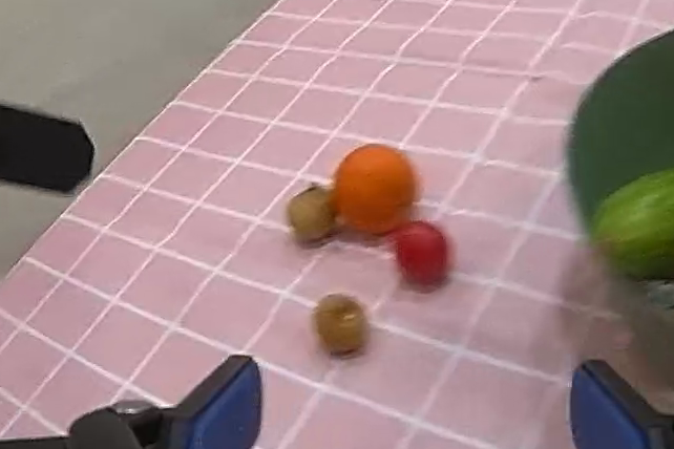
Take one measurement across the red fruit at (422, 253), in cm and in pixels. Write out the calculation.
Actual size ≈ 3.5 cm
Opposite edges: (412, 220), (434, 289)
Size in the image = √((434 - 412)² + (289 - 220)²) = 72 px
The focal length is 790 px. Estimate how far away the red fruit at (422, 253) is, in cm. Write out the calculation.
Depth = focal length · actual size / size in the image = 790 · 3.5 / 72 = 38.4 cm
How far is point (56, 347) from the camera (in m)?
0.380
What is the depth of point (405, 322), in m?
0.352
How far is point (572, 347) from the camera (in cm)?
32.3
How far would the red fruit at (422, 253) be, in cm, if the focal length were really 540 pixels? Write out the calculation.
Depth = focal length · actual size / size in the image = 540 · 3.5 / 72 = 26.2 cm
